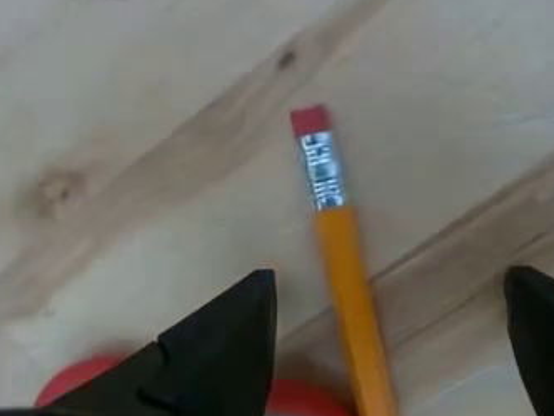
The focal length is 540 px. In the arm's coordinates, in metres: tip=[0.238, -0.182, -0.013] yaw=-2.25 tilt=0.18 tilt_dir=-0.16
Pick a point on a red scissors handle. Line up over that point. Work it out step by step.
Red scissors handle: pixel (297, 406)
Spot straight below the gripper: (386, 281)
Gap right in the image ≈ -0.018 m
Gap up in the image ≈ -0.026 m
Image right, in the arm's axes = (cos(yaw), sin(yaw)) = (cos(-2.25), sin(-2.25)) = (-0.628, -0.778)
Image up, in the arm's axes = (-sin(yaw), cos(yaw)) = (0.778, -0.628)
Move = gap right × image right + gap up × image up = -0.018 × (-0.628, -0.778) + (-0.026) × (0.778, -0.628) = (-0.009, 0.030) m
Target = tip + move = (0.238, -0.182) + (-0.009, 0.030) = (0.229, -0.152) m
Length of the move = √((-0.009)² + 0.030²) = 0.031 m
Lined up to begin with (within 0.02 m)? 0.031 ≥ 0.02, so no
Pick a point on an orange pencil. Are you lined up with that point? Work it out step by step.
Orange pencil: pixel (346, 286)
Spot straight below the gripper: (386, 281)
Gap right in the image ≈ -0.008 m
Gap up in the image ≈ 0.001 m
Image right, in the arm's axes = (cos(yaw), sin(yaw)) = (cos(-2.25), sin(-2.25)) = (-0.628, -0.778)
Image up, in the arm's axes = (-sin(yaw), cos(yaw)) = (0.778, -0.628)
Move = gap right × image right + gap up × image up = -0.008 × (-0.628, -0.778) + 0.001 × (0.778, -0.628) = (0.006, 0.006) m
Target = tip + move = (0.238, -0.182) + (0.006, 0.006) = (0.244, -0.176) m
Length of the move = √(0.006² + 0.006²) = 0.008 m
Lined up (within 0.02 m)? 0.008 < 0.02, so yes
